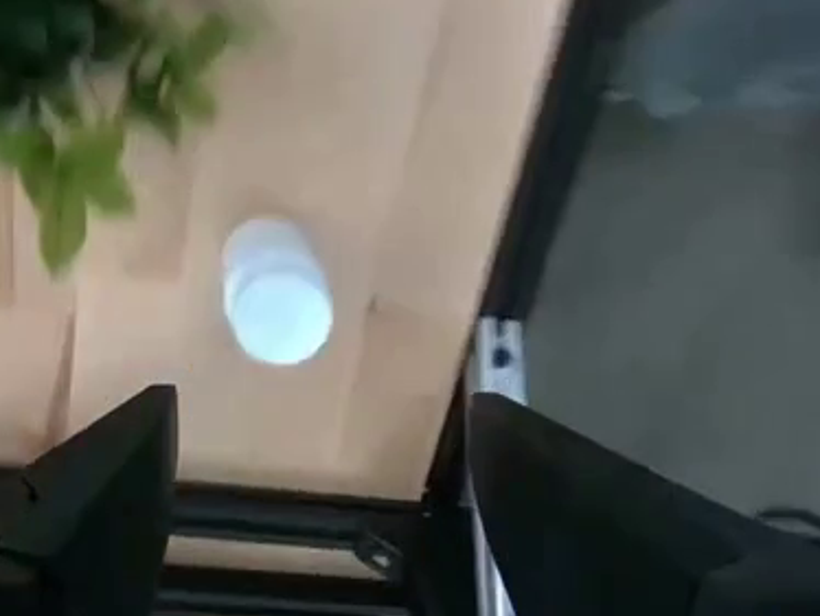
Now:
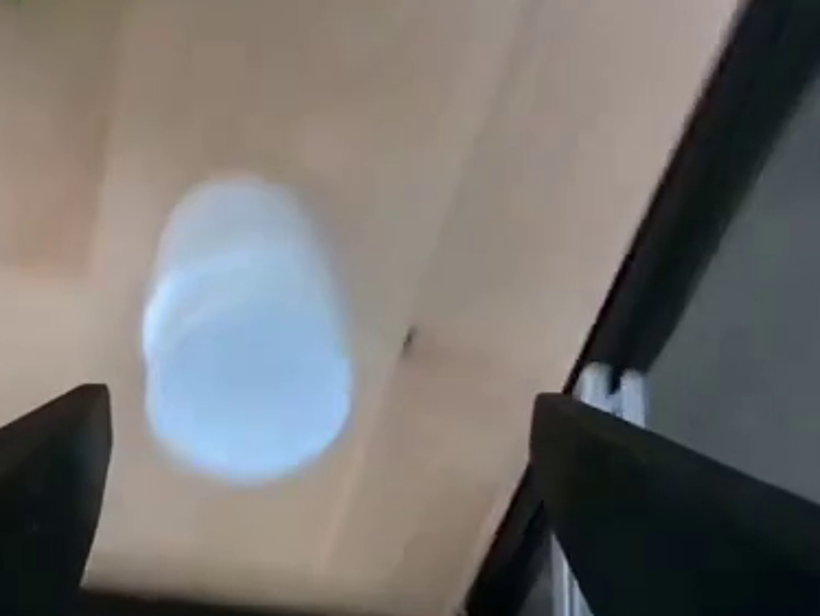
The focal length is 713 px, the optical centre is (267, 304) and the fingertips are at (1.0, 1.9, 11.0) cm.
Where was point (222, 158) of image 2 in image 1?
[257, 206]
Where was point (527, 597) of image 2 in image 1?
[463, 488]
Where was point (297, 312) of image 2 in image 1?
[305, 282]
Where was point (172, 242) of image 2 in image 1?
[231, 254]
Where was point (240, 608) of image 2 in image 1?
[281, 492]
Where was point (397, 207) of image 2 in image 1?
[357, 227]
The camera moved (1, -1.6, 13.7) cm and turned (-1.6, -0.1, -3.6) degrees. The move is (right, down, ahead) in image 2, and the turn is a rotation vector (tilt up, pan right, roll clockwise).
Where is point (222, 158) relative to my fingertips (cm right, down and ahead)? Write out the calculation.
In image 1: (257, 206)
Lens distortion: small
With the camera's turn undone = (257, 206) rotated by (1.6, 0.1, 3.6) degrees = (265, 185)
Shift in x = 265 - 222 = 43 px
Pixels from centre = 265 - 267 = -2 px
Depth = (focal length * move right - pixels from centre * move ahead) / shift = (713 * 1 - (-2) * 13.7) / 43 = (713 - (-27.4)) / 43 = 740.4 / 43 = 17.2 cm
Right of the camera = (x - centre x) * depth / focal length = (222 - 267) * 17.2 / 713 = -1.1 cm
Down from the camera = (y - centre y) * depth / focal length = (158 - 304) * 17.2 / 713 = -3.5 cm
Offset = (right, down, depth) - fingertips = (-1.1, -3.5, 17.2) - (1.0, 1.9, 11.0) = (-2.1, -5.4, 6.2) cm
Would closing now pinch that exact spot? no
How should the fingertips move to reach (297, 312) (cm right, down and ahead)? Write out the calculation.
In image 1: (305, 282)
Lens distortion: small
With the camera's turn undone = (305, 282) rotated by (1.6, 0.1, 3.6) degrees = (308, 265)
Shift in y = 265 - 312 = -47 px
Pixels from centre = 265 - 304 = -39 px
Depth = (focal length * move down - pixels from centre * move ahead) / shift = (713 * (-1.6) - (-39) * 13.7) / (-47) = (-1140.8 - (-534.3)) / (-47) = -606.5 / (-47) = 12.9 cm
Right of the camera = (x - centre x) * depth / focal length = (297 - 267) * 12.9 / 713 = 0.5 cm
Down from the camera = (y - centre y) * depth / focal length = (312 - 304) * 12.9 / 713 = 0.1 cm
Offset = (right, down, depth) - fingertips = (0.5, 0.1, 12.9) - (1.0, 1.9, 11.0) = (-0.5, -1.8, 1.9) cm
Would closing now pinch that exact spot? no
